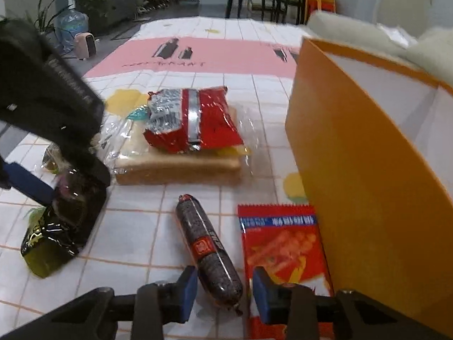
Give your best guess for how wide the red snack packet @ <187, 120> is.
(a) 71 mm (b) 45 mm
a

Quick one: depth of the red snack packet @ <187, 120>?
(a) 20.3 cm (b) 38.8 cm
a

